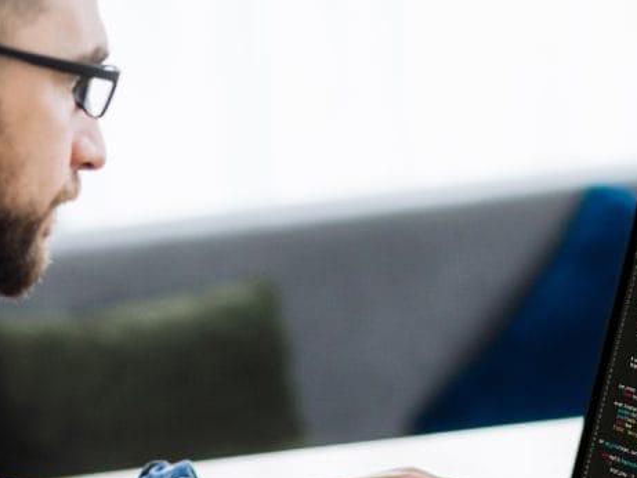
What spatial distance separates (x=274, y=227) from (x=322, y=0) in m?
0.55

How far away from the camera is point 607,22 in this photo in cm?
338

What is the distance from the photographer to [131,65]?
3.01 m

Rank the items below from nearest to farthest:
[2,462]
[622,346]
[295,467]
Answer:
[622,346] → [295,467] → [2,462]

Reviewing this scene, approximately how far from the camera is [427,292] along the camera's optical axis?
2844 mm

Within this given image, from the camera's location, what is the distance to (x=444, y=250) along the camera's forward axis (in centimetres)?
286

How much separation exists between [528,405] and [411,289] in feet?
0.84

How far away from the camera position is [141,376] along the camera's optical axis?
259 cm

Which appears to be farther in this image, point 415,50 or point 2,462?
point 415,50

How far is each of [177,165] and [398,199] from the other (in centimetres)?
43

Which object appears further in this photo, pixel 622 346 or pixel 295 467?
pixel 295 467

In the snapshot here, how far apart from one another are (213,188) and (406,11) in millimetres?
473

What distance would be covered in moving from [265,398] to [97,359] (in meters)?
0.27

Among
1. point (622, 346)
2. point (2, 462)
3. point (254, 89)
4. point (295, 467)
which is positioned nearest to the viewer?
point (622, 346)

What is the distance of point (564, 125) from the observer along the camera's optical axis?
3360 mm

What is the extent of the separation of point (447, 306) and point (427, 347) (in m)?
0.07

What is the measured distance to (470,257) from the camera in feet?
9.45

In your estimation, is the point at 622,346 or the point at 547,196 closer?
the point at 622,346

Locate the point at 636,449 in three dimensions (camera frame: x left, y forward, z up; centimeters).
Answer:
(-25, 146, -17)

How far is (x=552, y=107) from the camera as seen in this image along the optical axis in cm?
335

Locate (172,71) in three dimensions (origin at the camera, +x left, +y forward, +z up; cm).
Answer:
(25, 305, 28)

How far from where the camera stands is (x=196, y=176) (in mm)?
3089

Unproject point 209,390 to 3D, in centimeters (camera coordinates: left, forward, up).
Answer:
(16, 265, -22)
